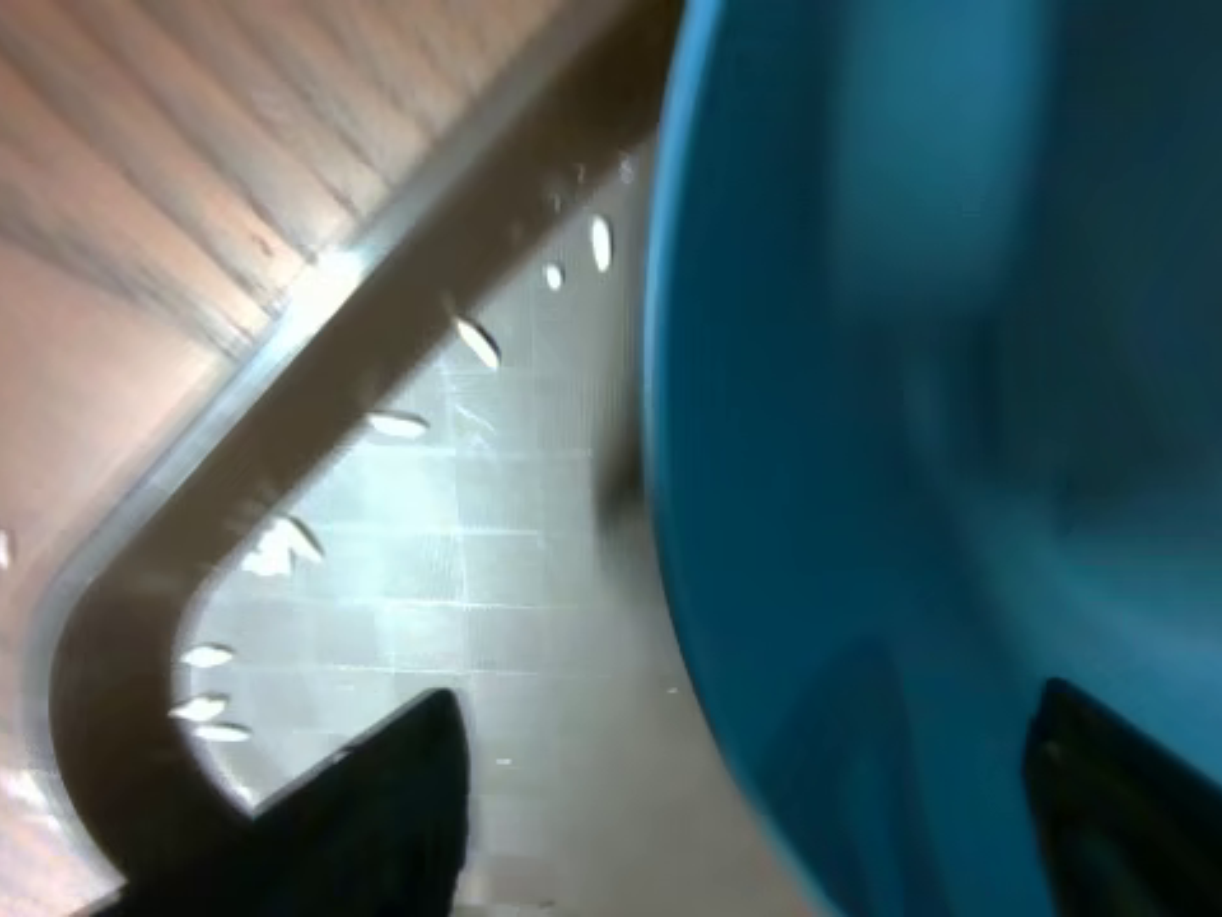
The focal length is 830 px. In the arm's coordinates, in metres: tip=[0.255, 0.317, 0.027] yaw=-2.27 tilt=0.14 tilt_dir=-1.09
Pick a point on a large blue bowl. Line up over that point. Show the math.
Large blue bowl: at (1101, 347)
Going straight down, the gripper lands at: (731, 758)
Offset right in the picture ≈ 0.052 m
Offset up in the picture ≈ 0.042 m
Picture right, in the arm's axes = (cos(yaw), sin(yaw)) = (cos(-2.27), sin(-2.27)) = (-0.644, -0.765)
Picture up, in the arm's axes = (-sin(yaw), cos(yaw)) = (0.765, -0.644)
Move = offset right × picture right + offset up × picture up = 0.052 × (-0.644, -0.765) + 0.042 × (0.765, -0.644) = (-0.001, -0.067) m
Goal = tip + move = (0.255, 0.317) + (-0.001, -0.067) = (0.254, 0.250) m
Length of the move = √((-0.001)² + (-0.067)²) = 0.067 m
Lined up before the move (within 0.02 m)? 0.067 ≥ 0.02, so no
